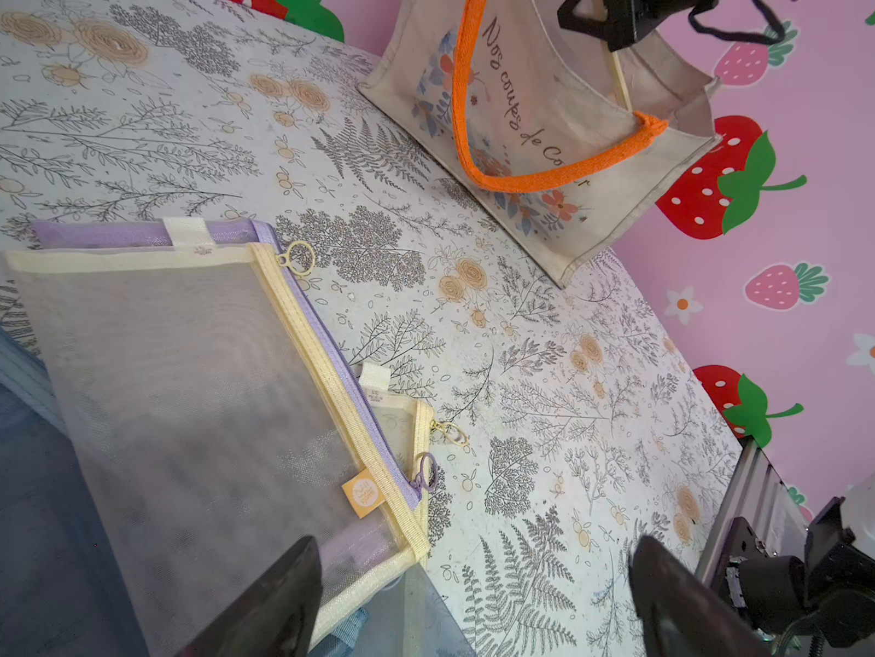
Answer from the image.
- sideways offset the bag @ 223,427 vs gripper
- left by 144 mm
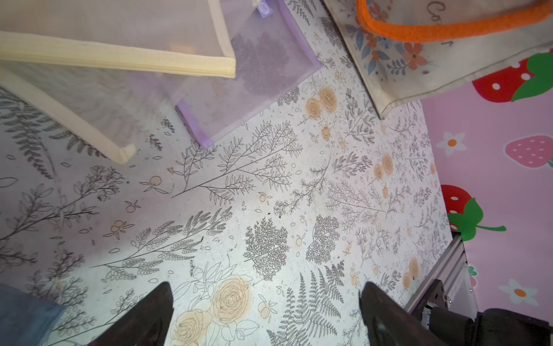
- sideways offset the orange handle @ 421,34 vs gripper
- right by 171 mm
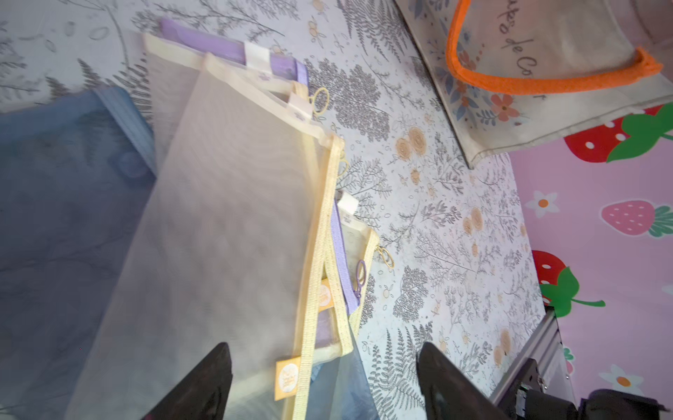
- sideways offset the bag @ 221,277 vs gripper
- left by 75 mm
